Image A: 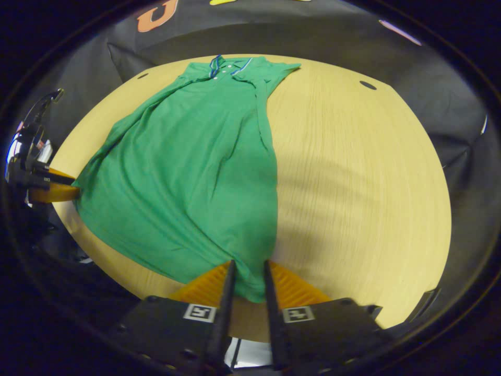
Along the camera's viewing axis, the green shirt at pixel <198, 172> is 19.0 cm out.
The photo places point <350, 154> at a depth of 19.5 cm.
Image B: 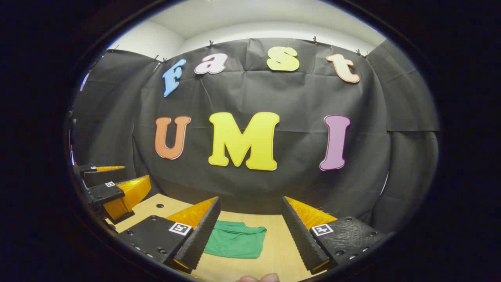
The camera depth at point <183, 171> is 65.5 cm.
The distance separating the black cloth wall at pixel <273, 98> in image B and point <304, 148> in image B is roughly 33.1 cm.
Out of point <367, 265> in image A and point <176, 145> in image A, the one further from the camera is point <176, 145> in image A.
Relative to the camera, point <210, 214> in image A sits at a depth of 16.6 cm.
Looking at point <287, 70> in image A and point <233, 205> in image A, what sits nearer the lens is point <233, 205> in image A.
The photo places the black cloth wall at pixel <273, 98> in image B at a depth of 59.1 cm.
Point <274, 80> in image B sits 59.1 cm from the camera.
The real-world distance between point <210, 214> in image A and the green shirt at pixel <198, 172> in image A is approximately 6.1 cm.
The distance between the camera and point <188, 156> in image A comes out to 20.2 cm.
